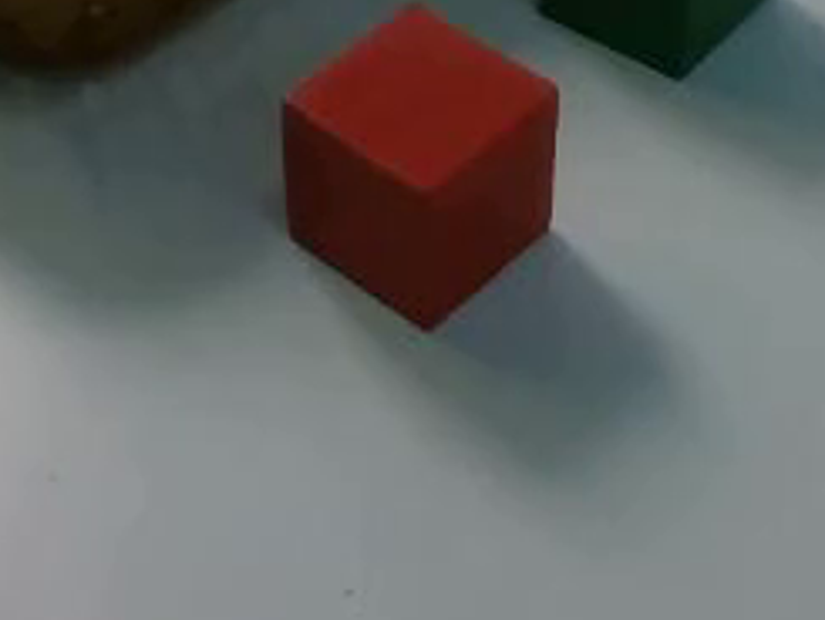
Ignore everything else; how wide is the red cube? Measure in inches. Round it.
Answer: approximately 3 in
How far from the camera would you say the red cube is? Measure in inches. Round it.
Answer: approximately 19 in
